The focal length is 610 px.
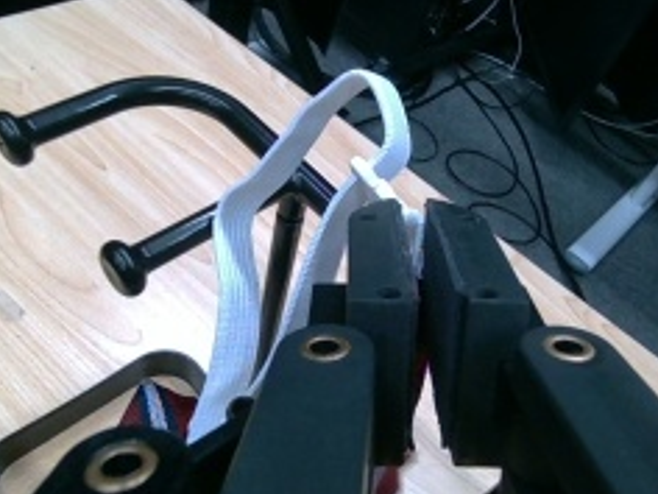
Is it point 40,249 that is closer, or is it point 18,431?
point 18,431

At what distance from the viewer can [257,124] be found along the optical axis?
0.535ft

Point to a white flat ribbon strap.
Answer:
(246, 233)

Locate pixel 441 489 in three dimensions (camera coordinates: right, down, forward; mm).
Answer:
(58, 123, 307)

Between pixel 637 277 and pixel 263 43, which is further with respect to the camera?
pixel 263 43

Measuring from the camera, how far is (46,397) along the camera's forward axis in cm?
29.7

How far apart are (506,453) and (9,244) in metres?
0.336

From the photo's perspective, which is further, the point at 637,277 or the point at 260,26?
the point at 260,26

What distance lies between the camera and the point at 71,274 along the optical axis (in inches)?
13.46

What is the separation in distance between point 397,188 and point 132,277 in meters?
0.332

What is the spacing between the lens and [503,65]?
6.005 ft

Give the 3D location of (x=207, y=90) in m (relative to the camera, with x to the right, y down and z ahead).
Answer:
(-0.033, -0.043, 0.166)

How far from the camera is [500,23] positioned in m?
1.759

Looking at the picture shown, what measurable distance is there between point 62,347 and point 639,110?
1.872 meters

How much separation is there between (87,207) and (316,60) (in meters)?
1.235

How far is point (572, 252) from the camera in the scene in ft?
4.484

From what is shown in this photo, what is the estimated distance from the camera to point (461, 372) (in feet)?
0.252

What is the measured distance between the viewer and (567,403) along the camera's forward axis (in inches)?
2.38
